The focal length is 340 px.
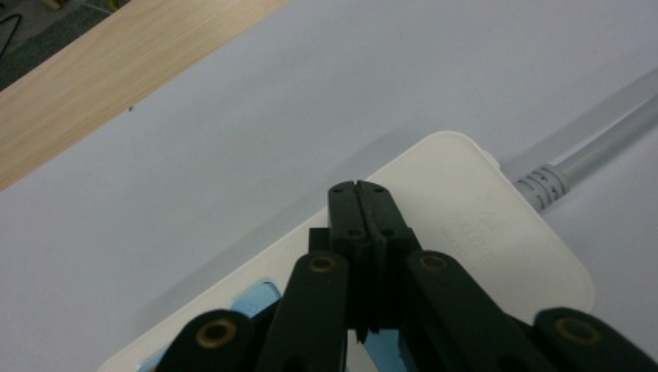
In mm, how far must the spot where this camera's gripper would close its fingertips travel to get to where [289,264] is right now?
32

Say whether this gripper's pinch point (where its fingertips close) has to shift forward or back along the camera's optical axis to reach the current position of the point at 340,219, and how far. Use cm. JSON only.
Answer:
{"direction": "back", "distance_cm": 2.6}

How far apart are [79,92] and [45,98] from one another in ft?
0.097

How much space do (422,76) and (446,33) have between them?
2.4cm

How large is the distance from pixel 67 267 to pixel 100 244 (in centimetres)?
2.2

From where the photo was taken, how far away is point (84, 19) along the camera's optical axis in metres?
1.198

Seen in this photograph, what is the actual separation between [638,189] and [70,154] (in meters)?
0.274

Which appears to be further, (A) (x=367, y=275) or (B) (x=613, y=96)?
(B) (x=613, y=96)

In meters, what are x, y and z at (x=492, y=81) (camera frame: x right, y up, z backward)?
(0.073, 0.046, -0.147)

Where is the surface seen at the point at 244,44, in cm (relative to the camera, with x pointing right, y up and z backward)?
(-4.5, 7.7, -18.2)

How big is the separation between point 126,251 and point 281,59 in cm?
12.6

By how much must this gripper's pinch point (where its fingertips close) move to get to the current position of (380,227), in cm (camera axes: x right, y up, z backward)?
(0.2, -0.3, 3.2)

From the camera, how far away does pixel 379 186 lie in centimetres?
11.3

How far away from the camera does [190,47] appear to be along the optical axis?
0.718 ft

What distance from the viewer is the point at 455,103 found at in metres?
0.148

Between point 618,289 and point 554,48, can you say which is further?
point 554,48

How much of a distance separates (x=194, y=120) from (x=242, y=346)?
15.0cm

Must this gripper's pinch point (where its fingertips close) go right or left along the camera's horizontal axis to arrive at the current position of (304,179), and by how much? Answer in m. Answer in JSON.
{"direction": "left", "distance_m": 0.021}

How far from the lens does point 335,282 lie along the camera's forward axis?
0.216 feet

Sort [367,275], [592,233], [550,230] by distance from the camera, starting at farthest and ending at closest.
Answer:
1. [592,233]
2. [550,230]
3. [367,275]

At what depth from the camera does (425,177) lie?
114 mm

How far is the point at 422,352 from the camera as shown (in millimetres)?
66

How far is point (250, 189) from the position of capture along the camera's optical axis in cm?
16.1

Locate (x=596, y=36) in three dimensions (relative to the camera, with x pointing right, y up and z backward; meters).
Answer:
(0.114, 0.063, -0.141)

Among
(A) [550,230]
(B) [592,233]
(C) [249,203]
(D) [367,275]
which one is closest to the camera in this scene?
(D) [367,275]

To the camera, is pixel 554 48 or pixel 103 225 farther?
pixel 103 225

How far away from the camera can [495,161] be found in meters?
0.138
